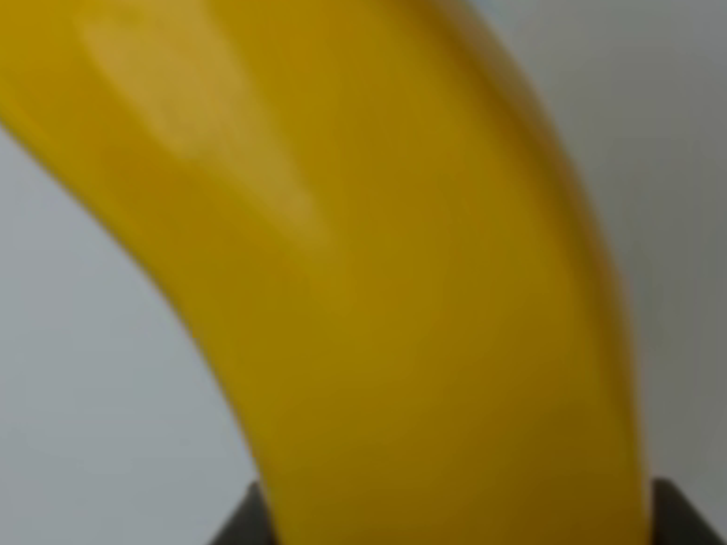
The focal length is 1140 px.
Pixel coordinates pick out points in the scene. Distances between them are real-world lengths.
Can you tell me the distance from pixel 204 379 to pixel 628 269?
7.7 centimetres

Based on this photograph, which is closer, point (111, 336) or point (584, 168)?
point (584, 168)

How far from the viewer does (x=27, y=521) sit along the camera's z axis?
0.756 ft

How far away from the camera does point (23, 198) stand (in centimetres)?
19.1

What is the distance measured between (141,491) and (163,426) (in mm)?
18

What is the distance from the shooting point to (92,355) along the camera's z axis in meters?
0.21

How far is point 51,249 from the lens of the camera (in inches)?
7.69

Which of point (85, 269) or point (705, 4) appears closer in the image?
point (705, 4)

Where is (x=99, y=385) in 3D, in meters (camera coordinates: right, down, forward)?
(-0.047, 0.020, 0.209)

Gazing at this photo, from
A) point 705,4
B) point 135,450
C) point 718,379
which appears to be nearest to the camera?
point 705,4

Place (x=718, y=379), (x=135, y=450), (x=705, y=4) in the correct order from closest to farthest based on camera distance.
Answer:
(x=705, y=4) < (x=718, y=379) < (x=135, y=450)

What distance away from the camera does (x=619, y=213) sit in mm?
174

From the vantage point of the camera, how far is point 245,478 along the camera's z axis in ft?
0.71

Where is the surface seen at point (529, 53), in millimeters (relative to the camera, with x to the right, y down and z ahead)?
(24, -32, 163)

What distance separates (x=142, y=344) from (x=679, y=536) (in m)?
0.13

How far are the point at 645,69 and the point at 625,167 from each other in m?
0.02

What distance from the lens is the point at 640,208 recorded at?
0.569 feet

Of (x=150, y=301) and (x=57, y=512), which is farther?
(x=57, y=512)

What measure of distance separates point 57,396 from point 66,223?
0.04 m

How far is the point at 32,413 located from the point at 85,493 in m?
0.02

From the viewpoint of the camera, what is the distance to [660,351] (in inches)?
7.33

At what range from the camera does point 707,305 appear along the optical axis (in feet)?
0.59

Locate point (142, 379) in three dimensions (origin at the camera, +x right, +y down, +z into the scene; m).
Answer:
(-0.039, 0.019, 0.207)
